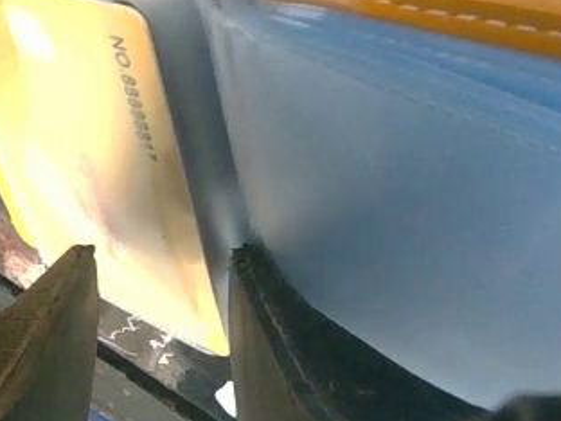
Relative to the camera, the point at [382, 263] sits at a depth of eleven centimetres.
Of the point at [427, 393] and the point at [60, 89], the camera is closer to the point at [427, 393].
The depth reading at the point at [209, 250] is fourteen centimetres.
